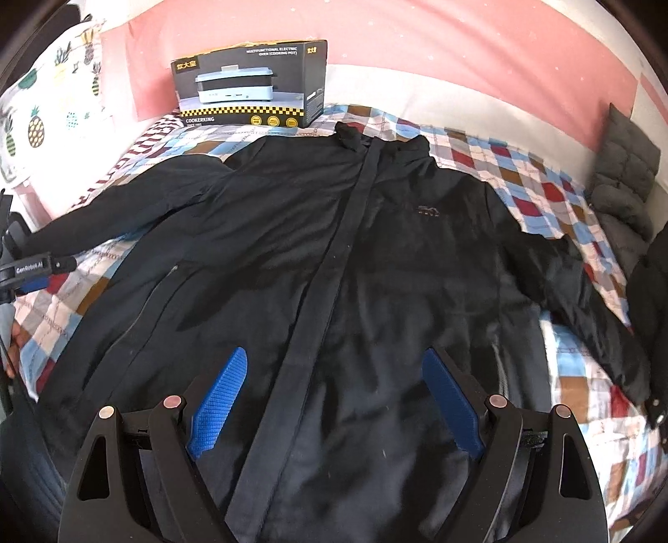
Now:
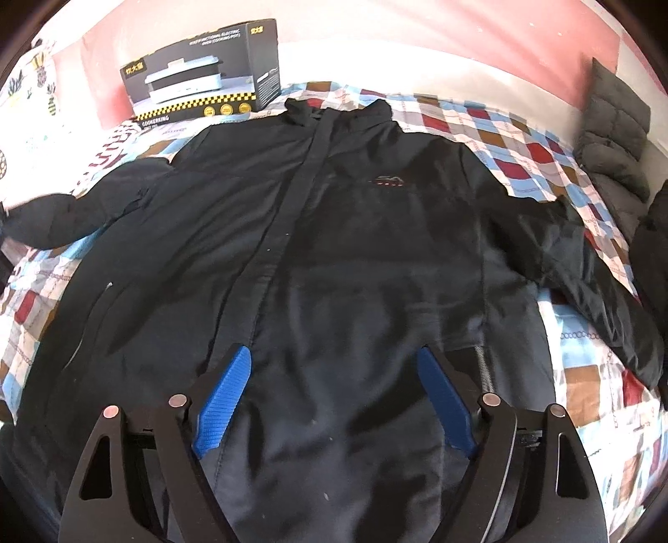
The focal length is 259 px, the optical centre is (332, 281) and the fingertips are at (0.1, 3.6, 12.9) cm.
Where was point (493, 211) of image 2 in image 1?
[508, 244]
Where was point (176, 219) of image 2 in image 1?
[244, 218]
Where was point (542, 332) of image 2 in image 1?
[542, 344]
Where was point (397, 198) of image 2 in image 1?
[434, 225]
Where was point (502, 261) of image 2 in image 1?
[514, 284]
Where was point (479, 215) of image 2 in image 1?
[498, 247]
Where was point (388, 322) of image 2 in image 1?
[430, 320]
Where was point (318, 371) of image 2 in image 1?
[381, 352]
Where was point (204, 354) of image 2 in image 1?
[285, 336]
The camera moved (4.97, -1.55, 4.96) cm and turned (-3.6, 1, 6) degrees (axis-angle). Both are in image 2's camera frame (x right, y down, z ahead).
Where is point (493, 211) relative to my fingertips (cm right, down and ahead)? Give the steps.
In image 1: (508, 244)
Lens distortion: too large to triangulate
Depth by eye ~ 23.9 cm
Right of the camera ~ 17.9 cm
Down from the camera ~ -7.7 cm
Offset = (right, down, depth) - fingertips = (17.9, -7.7, 23.9) - (0.1, 3.6, 12.9) = (17.8, -11.3, 11.0) cm
Between the fingers? no
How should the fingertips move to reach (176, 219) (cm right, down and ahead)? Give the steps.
In image 1: (244, 218)
Lens distortion: too large to triangulate
Depth by eye ~ 24.1 cm
Right of the camera ~ -17.1 cm
Down from the camera ~ -6.8 cm
Offset = (right, down, depth) - fingertips = (-17.1, -6.8, 24.1) - (0.1, 3.6, 12.9) = (-17.2, -10.4, 11.2) cm
Between the fingers? no
